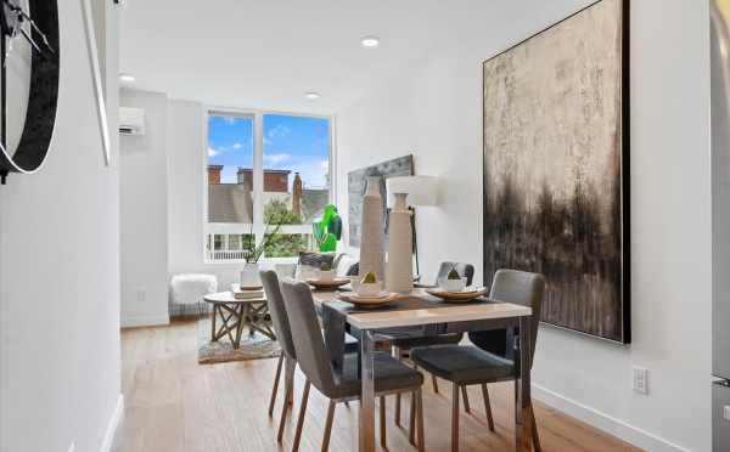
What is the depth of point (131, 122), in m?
5.293
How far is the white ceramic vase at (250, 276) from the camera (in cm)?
460.5
